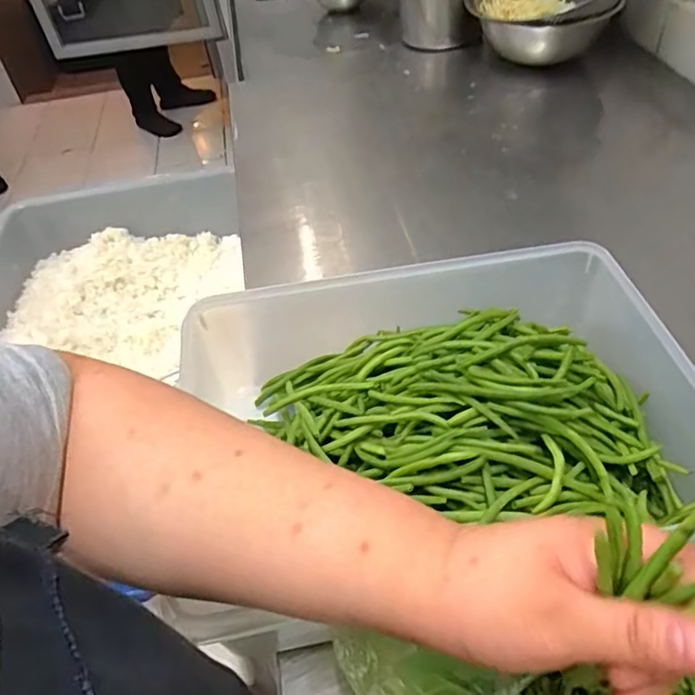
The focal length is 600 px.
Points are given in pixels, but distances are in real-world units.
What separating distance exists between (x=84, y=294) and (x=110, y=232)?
125 millimetres

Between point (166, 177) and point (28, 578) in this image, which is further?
point (166, 177)

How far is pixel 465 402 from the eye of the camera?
1.337 ft

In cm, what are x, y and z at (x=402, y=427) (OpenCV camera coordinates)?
(3.9, 5.5, 41.8)

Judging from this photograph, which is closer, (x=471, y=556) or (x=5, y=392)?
(x=471, y=556)

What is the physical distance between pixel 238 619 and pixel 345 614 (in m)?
0.075

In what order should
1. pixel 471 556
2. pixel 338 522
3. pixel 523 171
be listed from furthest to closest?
pixel 523 171, pixel 338 522, pixel 471 556

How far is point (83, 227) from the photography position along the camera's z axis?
1.011 m

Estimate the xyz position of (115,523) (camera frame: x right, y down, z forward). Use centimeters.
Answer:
(-11.1, 8.4, 29.3)

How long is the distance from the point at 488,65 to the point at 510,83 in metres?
0.160

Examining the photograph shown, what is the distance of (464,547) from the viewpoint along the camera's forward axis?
0.868 ft

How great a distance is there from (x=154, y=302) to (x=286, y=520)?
0.804 meters

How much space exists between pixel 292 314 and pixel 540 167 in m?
0.464

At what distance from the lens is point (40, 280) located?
949 mm

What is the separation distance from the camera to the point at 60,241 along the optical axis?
3.339ft

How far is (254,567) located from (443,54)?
103.7cm

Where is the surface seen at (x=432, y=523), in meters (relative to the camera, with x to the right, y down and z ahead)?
(0.040, 0.082, 0.283)

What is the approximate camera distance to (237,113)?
1.105 metres

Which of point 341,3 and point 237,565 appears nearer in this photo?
point 237,565

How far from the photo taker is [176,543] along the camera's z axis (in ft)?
0.946

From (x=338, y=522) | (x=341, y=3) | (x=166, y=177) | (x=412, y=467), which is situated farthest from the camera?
(x=341, y=3)

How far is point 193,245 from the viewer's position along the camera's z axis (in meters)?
1.063

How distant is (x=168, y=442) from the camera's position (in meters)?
0.308
